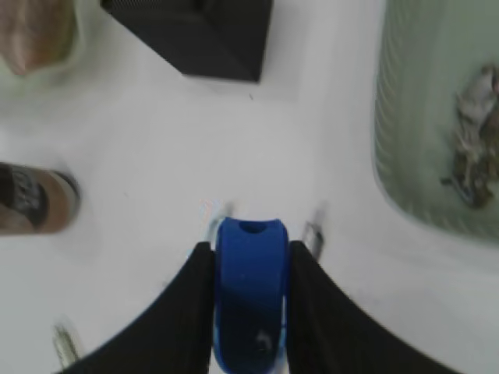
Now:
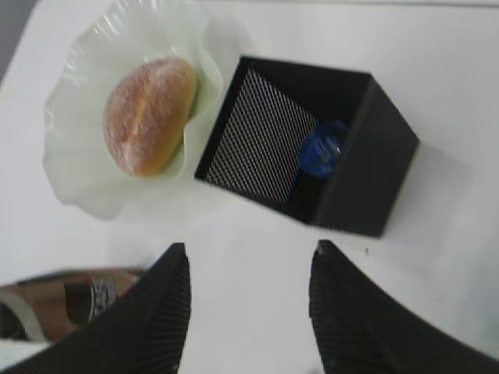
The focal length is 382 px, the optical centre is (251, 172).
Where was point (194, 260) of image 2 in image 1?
[106, 150]
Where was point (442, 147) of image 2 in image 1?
[291, 12]
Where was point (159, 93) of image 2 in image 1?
out of view
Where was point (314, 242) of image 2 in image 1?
[210, 104]
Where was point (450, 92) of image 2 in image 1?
out of view
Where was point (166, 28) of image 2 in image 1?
out of view
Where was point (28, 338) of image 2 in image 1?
out of view
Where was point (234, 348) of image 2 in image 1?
[155, 207]
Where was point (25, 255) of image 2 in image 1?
out of view
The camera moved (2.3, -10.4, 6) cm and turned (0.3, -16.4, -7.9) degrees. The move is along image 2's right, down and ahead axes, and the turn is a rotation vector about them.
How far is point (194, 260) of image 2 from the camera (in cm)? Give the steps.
In image 1: (106, 150)
Lens distortion: small
Without the rotation = (106, 150) rotated by (-0.3, 16.4, 7.9) degrees = (225, 142)
Shift in y = 142 - 260 = -118 px
Pixels from centre = 142 - 172 = -30 px
Depth = (focal length * move down - pixels from centre * move ahead) / shift = (382 * (-10.4) - (-30) * 6) / (-118) = (-3972.8 - (-180)) / (-118) = -3792.8 / (-118) = 32.1 cm
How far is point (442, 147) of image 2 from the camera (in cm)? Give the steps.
In image 1: (291, 12)
Lens distortion: small
Without the rotation = (291, 12) rotated by (-0.3, 16.4, 7.9) degrees = (432, 16)
Shift in y = 16 - 147 = -131 px
Pixels from centre = 16 - 172 = -156 px
Depth = (focal length * move down - pixels from centre * move ahead) / shift = (382 * (-10.4) - (-156) * 6) / (-131) = (-3972.8 - (-936)) / (-131) = -3036.8 / (-131) = 23.2 cm
